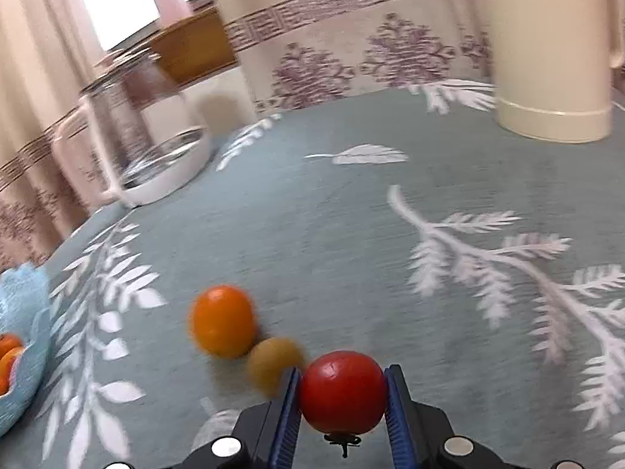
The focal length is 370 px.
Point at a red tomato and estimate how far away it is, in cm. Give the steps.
Position in the image: (344, 391)
Edges: (341, 433), (345, 351)
Apparent span = √((345 − 341)² + (433 − 351)²) = 82 px
Real span ≈ 2.5 cm
Depth = focal length × real span ÷ apparent span = 370 × 2.5 ÷ 82 = 11.3 cm
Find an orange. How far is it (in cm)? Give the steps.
Position in the image: (223, 315)
Edges: (223, 285), (223, 357)
Apparent span = 357 − 285 = 72 px
Real span ≈ 3.8 cm
Depth = focal length × real span ÷ apparent span = 370 × 3.8 ÷ 72 = 19.5 cm
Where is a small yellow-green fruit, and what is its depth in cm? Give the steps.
Position in the image: (270, 356)
Edges: (252, 384), (294, 342)
Apparent span = √((294 − 252)² + (384 − 342)²) = 59 px
Real span ≈ 2.8 cm
Depth = focal length × real span ÷ apparent span = 370 × 2.8 ÷ 59 = 17.6 cm
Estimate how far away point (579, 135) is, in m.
0.261
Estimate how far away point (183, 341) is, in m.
0.218
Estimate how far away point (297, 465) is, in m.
0.142
